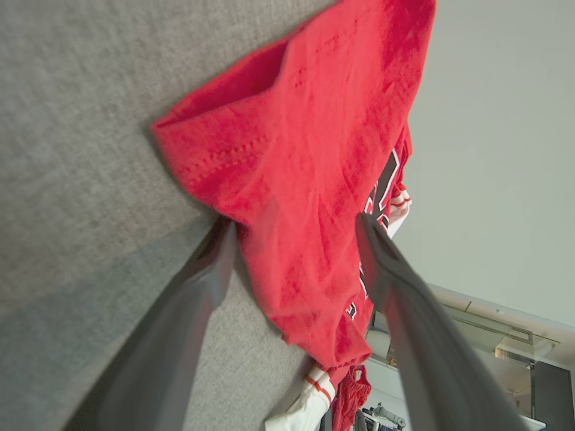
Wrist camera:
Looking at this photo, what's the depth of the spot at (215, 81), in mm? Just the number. 81
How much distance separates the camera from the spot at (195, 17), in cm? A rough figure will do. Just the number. 7
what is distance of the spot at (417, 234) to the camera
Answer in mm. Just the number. 798
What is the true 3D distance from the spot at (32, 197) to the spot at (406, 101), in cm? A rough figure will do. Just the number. 18
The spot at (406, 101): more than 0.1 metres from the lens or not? Yes
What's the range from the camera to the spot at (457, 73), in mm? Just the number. 547
